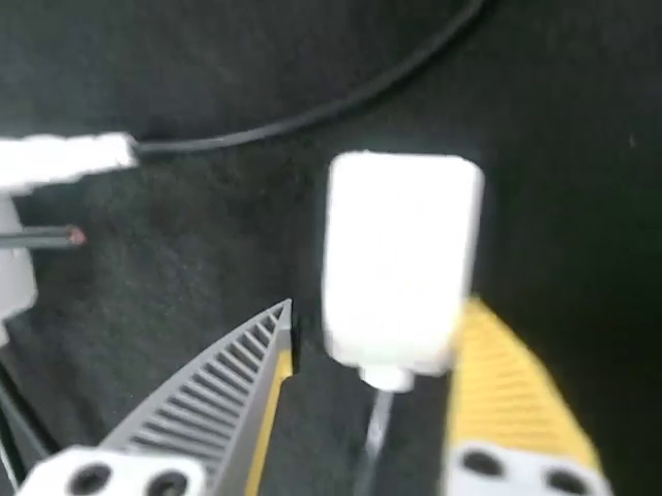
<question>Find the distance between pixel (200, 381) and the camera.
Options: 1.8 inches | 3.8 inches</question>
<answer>3.8 inches</answer>
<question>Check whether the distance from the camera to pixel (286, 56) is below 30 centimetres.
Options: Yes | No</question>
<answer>Yes</answer>
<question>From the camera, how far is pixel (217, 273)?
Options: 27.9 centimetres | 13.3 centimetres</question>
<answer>13.3 centimetres</answer>
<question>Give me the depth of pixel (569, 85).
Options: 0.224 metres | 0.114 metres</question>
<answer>0.114 metres</answer>
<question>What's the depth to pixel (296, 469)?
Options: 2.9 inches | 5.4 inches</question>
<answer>5.4 inches</answer>
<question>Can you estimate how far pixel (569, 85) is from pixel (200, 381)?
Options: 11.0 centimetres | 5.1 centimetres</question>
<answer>11.0 centimetres</answer>
